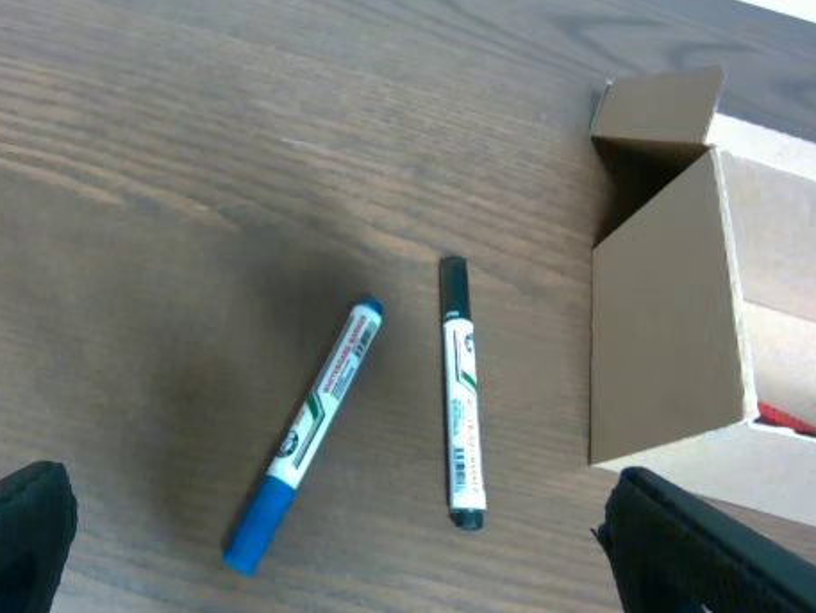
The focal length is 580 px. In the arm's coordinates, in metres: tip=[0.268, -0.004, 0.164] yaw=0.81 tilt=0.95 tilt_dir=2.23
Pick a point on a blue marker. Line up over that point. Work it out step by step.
Blue marker: pixel (270, 504)
Where the gripper would land: (251, 551)
Gap right in the picture ≈ 0.007 m
Gap up in the picture ≈ 0.019 m
Picture right, in the arm's axes = (cos(yaw), sin(yaw)) = (cos(0.81), sin(0.81)) = (0.689, 0.724)
Picture up, in the arm's axes = (-sin(yaw), cos(yaw)) = (-0.724, 0.689)
Move = gap right × picture right + gap up × picture up = 0.007 × (0.689, 0.724) + 0.019 × (-0.724, 0.689) = (-0.009, 0.018) m
New position = tip + move = (0.268, -0.004) + (-0.009, 0.018) = (0.259, 0.014) m
Length of the move = √((-0.009)² + 0.018²) = 0.02012 m
Lined up already (within 0.02 m)? 0.02012 ≥ 0.02, so no
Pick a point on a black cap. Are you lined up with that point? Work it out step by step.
Black cap: pixel (452, 265)
Where the gripper would land: (251, 551)
Gap right in the picture ≈ 0.100 m
Gap up in the picture ≈ 0.147 m
Picture right, in the arm's axes = (cos(yaw), sin(yaw)) = (cos(0.81), sin(0.81)) = (0.689, 0.724)
Picture up, in the arm's axes = (-sin(yaw), cos(yaw)) = (-0.724, 0.689)
Move = gap right × picture right + gap up × picture up = 0.100 × (0.689, 0.724) + 0.147 × (-0.724, 0.689) = (-0.038, 0.174) m
New position = tip + move = (0.268, -0.004) + (-0.038, 0.174) = (0.230, 0.170) m
Length of the move = √((-0.038)² + 0.174²) = 0.178 m
Lined up (within 0.02 m)? 0.178 ≥ 0.02, so no
